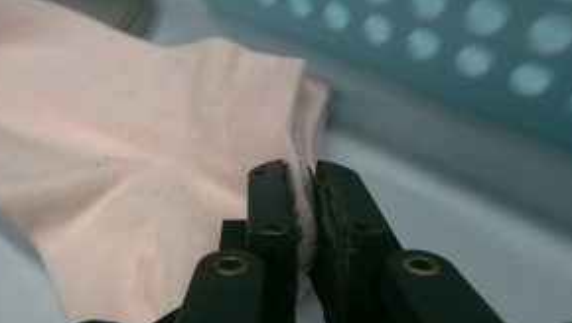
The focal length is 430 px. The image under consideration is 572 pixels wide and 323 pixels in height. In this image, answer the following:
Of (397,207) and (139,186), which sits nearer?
(139,186)

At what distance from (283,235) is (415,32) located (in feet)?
0.27

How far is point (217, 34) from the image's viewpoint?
181 mm

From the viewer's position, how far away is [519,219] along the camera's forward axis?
0.12 meters

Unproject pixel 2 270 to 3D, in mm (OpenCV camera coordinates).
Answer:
(-92, 35, 132)

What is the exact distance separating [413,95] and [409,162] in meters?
0.03

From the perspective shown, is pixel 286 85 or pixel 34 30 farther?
pixel 34 30

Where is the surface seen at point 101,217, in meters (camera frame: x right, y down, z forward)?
(-0.046, 0.014, 0.103)

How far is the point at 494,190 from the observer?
0.411ft

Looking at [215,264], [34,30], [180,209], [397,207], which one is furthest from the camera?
[34,30]

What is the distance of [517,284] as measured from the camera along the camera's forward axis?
111 mm

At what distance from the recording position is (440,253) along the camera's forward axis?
0.12 metres

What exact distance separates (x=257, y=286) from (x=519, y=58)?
9.3cm

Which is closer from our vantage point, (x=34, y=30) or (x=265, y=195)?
(x=265, y=195)

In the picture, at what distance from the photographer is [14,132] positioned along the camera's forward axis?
13.5 cm

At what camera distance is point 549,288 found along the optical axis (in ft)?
0.36

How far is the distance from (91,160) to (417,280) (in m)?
0.09

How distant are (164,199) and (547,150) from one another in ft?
0.36

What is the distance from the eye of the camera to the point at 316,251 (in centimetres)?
8.9

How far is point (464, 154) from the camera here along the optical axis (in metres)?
0.13

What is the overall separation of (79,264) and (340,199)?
6.4cm

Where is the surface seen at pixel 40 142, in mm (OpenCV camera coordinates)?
(-77, -6, 130)

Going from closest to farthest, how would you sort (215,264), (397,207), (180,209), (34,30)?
(215,264), (180,209), (397,207), (34,30)
